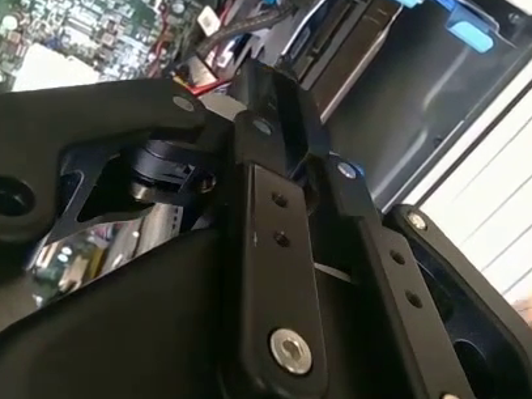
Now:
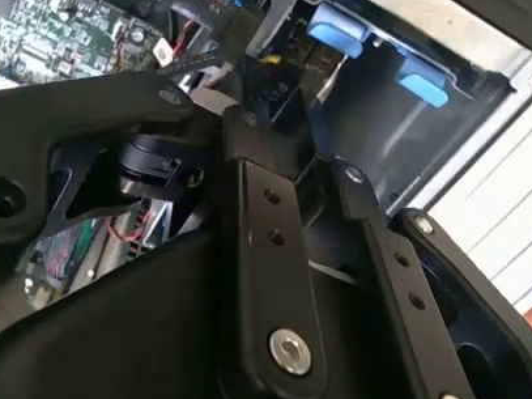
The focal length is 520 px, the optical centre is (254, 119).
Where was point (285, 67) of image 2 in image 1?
[342, 20]
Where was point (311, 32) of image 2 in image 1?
out of view
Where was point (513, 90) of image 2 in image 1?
out of view
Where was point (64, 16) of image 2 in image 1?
out of view
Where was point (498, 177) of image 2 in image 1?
[518, 145]
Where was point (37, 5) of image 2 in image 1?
out of view
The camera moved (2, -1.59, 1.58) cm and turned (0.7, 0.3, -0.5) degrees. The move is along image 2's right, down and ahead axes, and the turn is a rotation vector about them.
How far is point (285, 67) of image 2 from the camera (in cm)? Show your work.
Match in image 1: (342, 20)
Lens distortion: small
Without the rotation = (342, 20) rotated by (-0.7, -0.3, 0.5) degrees = (340, 27)
Disparity in x = 340 - 285 = 55 px
Pixels from centre = 340 - 254 = 86 px
Depth = (focal length * move right - pixels from centre * move ahead) / disparity = (520 * 2 - 86 * 1.58) / 55 = (1040 - 135.88) / 55 = 904.12 / 55 = 16.4 cm
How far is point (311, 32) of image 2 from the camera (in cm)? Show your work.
Match in image 1: out of view, so can't triangulate
Estimated depth ≈ 14.9 cm
